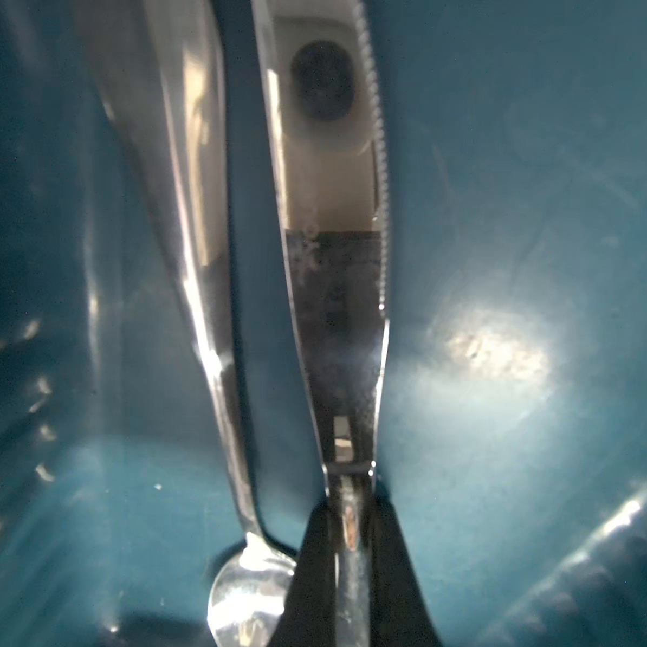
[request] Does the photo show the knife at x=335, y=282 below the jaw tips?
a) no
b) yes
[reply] a
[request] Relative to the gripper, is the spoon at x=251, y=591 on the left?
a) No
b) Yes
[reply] b
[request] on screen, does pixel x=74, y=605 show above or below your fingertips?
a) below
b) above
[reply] a
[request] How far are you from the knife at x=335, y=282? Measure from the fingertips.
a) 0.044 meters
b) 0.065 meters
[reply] b
